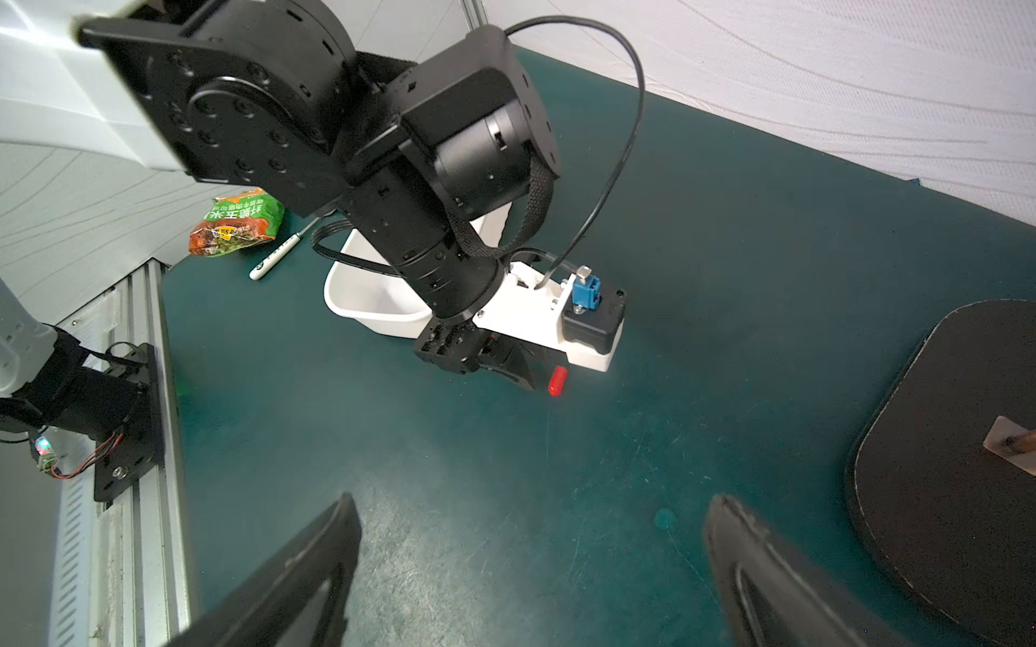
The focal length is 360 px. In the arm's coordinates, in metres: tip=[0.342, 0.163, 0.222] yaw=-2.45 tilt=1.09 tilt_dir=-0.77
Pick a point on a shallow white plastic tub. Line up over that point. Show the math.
Shallow white plastic tub: pixel (372, 297)
Spot straight below the gripper: (587, 567)
Offset right in the picture ≈ -0.238 m
Offset up in the picture ≈ 0.261 m
Picture right, in the arm's axes = (cos(yaw), sin(yaw)) = (cos(-2.45), sin(-2.45)) = (-0.770, -0.638)
Picture up, in the arm's axes = (-sin(yaw), cos(yaw)) = (0.638, -0.770)
Move = offset right · picture right + offset up · picture up = -0.238 · (-0.770, -0.638) + 0.261 · (0.638, -0.770) = (0.350, -0.049) m
Target = tip + move = (0.342, 0.163) + (0.350, -0.049) = (0.692, 0.114) m
Length of the move = √(0.350² + (-0.049)²) = 0.353 m
Already lined up (within 0.02 m)? 0.353 ≥ 0.02, so no
